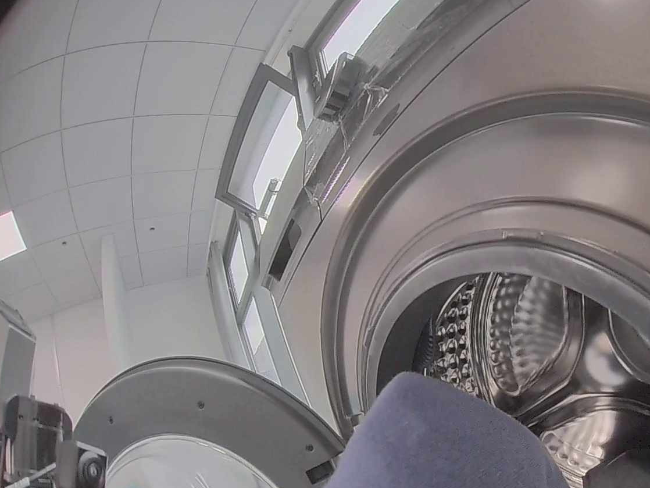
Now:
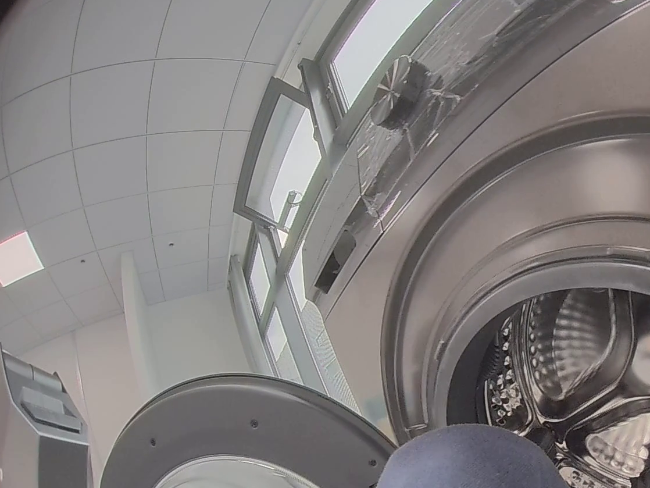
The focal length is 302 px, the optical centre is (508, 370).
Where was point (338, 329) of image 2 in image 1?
[288, 316]
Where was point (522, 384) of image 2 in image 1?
[480, 379]
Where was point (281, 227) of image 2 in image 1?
[261, 215]
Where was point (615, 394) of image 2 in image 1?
[568, 390]
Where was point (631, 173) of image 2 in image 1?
[533, 155]
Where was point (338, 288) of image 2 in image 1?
[288, 274]
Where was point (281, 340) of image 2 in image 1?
[258, 332]
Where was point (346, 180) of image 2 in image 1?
[296, 170]
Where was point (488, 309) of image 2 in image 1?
[404, 295]
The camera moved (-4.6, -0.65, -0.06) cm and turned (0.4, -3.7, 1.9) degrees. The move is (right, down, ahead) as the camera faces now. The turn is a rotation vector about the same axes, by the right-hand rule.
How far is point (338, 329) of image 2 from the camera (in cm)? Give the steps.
Match in image 1: (288, 316)
Lens distortion: too large to triangulate
Estimated depth ≈ 35.0 cm
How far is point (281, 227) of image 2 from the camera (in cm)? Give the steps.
Match in image 1: (261, 215)
Lens distortion: too large to triangulate
Estimated depth ≈ 176.3 cm
